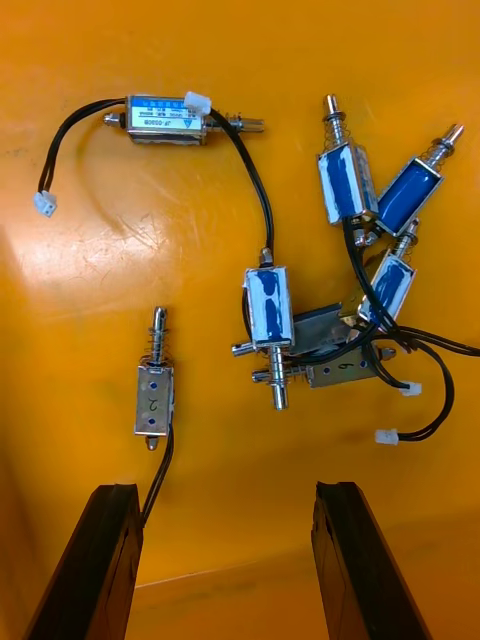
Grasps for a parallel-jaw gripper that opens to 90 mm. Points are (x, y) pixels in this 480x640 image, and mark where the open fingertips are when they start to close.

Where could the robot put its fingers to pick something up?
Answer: [[141, 65], [163, 176]]

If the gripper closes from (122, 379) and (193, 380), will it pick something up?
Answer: Yes

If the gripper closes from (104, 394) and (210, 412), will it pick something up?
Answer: Yes

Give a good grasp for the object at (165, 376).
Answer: [[116, 365], [201, 370]]

